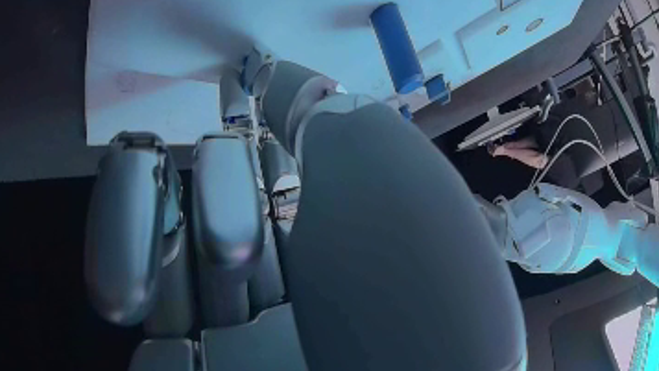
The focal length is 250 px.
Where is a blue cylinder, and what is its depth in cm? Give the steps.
Position in the image: (397, 47)
Opposite edges: (383, 7), (412, 90)
Apparent span = sqrt((412 - 383)^2 + (90 - 7)^2) = 88 px
Actual span ≈ 4.0 cm
Distance = focal length * actual span / apparent span = 250 * 4.0 / 88 = 11.4 cm
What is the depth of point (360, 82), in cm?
21.9
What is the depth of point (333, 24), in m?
0.14
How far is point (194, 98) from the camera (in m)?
0.15
